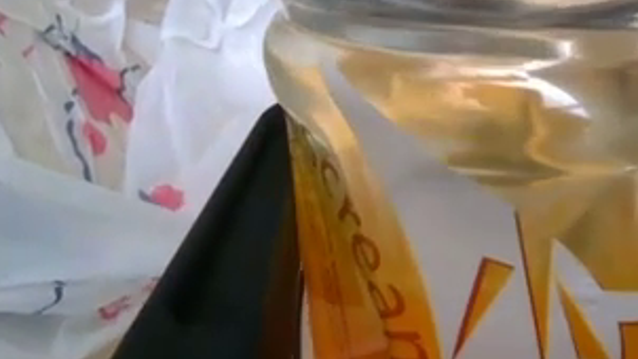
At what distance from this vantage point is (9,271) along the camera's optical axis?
194 mm

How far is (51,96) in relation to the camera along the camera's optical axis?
299 millimetres

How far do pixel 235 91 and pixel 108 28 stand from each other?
67 mm

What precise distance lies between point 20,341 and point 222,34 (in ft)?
0.69

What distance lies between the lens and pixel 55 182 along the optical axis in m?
0.20

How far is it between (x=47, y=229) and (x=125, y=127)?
13.3 cm

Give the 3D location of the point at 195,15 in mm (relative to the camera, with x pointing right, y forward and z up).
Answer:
(-63, 369, 86)

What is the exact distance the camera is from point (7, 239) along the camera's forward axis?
0.19 metres

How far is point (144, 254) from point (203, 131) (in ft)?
0.38

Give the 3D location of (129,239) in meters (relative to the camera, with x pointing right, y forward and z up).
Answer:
(-0.057, 0.225, -0.018)

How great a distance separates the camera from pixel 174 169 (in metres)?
0.32

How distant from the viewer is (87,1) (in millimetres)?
351

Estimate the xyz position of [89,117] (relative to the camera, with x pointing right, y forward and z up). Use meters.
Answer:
(-0.098, 0.315, 0.028)

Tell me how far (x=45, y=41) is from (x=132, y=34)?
2.07 inches

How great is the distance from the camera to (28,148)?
0.27 m

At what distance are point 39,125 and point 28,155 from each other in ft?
0.06

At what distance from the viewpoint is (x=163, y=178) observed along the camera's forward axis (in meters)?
0.32

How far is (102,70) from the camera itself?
33.7cm
